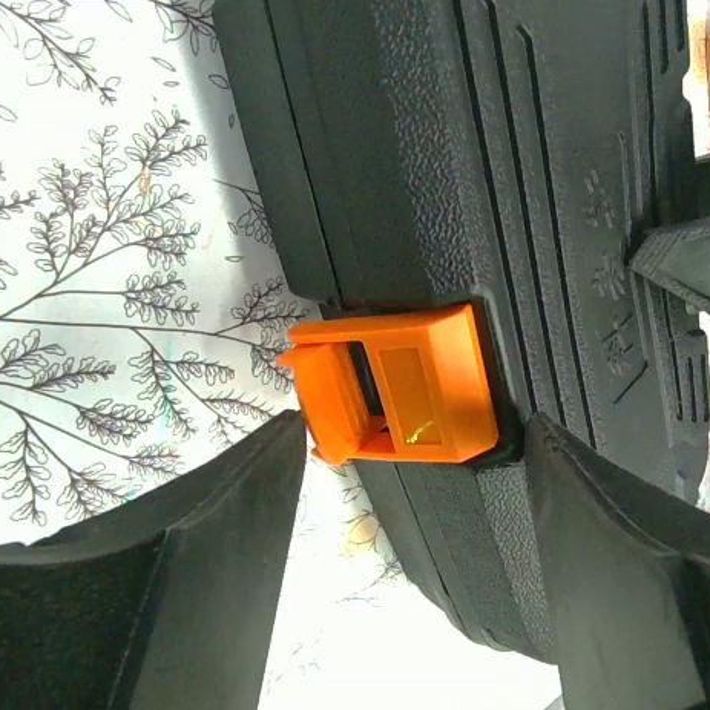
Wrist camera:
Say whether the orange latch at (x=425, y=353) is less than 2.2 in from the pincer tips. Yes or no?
Yes.
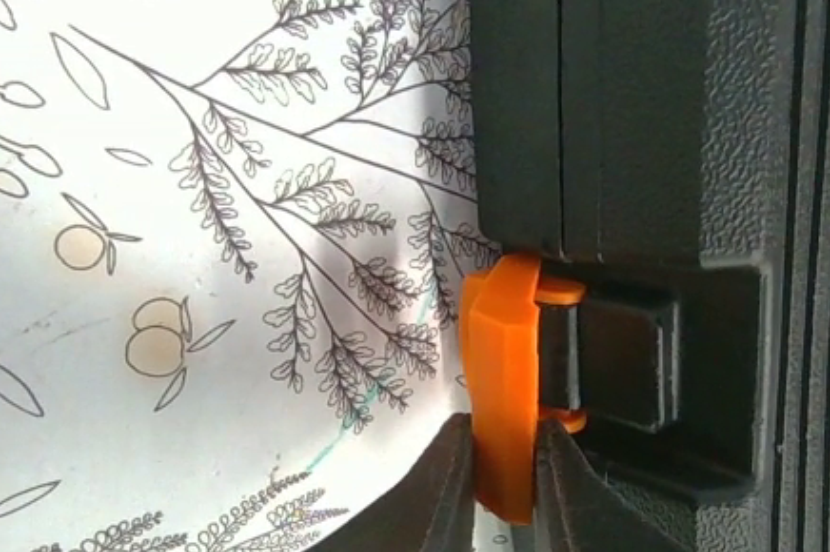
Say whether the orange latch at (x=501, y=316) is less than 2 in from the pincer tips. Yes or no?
Yes.
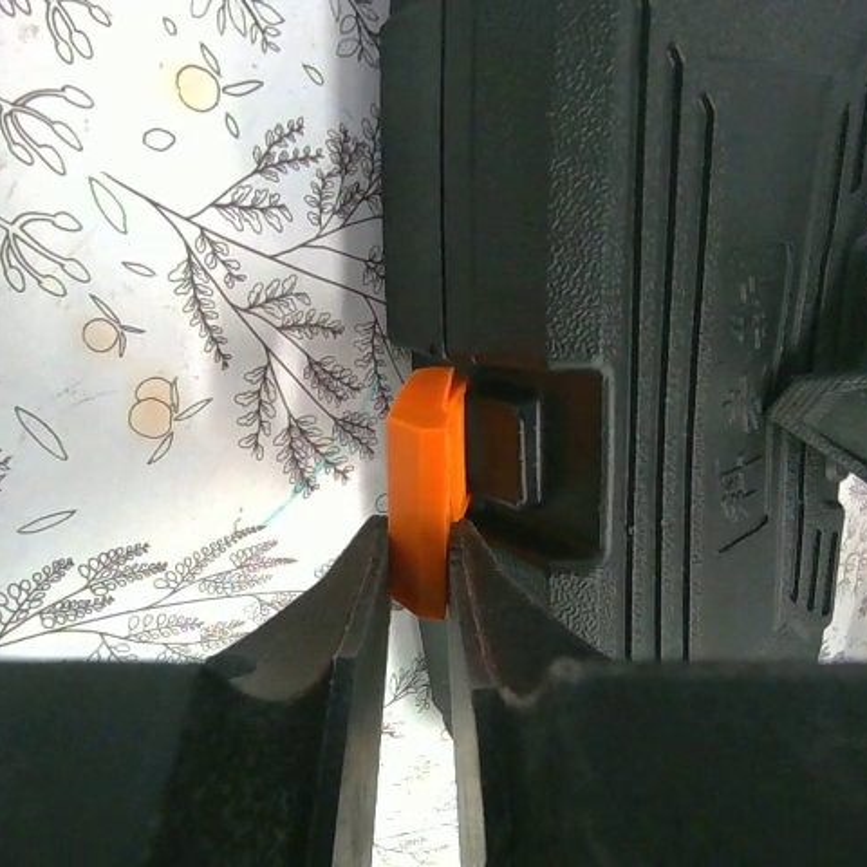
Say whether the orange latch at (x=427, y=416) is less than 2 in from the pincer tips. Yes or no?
Yes.
